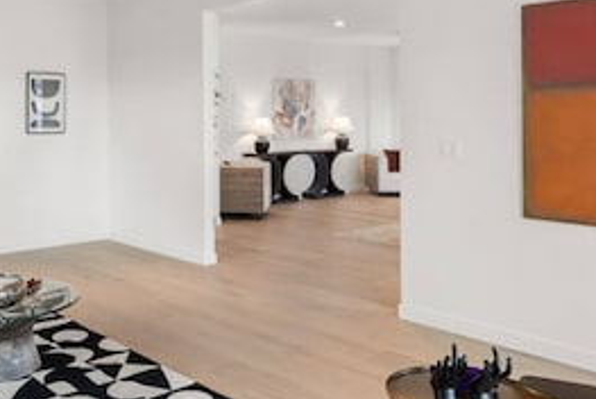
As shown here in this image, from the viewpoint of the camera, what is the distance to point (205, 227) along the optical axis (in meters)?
6.11

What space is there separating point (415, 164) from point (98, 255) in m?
3.31

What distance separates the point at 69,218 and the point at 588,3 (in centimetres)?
506

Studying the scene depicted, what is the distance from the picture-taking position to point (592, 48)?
12.3ft

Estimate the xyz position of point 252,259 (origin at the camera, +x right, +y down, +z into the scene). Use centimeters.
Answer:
(-48, 57, 648)

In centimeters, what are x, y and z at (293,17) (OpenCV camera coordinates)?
(-10, -243, 863)

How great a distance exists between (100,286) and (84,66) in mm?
2670

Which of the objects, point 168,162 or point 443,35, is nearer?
point 443,35

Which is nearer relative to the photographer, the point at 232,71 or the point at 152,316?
the point at 152,316

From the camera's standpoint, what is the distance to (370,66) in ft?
40.9

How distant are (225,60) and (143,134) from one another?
3816 mm

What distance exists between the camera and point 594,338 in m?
3.96

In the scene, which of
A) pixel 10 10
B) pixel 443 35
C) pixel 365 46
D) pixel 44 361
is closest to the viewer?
pixel 44 361

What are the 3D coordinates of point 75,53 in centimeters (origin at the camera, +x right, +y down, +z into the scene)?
(-236, -155, 652)

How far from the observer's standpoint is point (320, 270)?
6.10 meters

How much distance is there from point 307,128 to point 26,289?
8.39 metres

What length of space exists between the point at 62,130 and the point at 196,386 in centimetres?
400

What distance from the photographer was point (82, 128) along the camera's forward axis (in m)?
6.70

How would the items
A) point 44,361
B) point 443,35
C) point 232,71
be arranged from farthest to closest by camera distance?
point 232,71, point 443,35, point 44,361

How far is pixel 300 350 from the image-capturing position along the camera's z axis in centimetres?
406

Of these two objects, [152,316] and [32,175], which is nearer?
[152,316]

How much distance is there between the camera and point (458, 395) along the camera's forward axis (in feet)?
6.72

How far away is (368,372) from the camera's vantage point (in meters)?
3.77
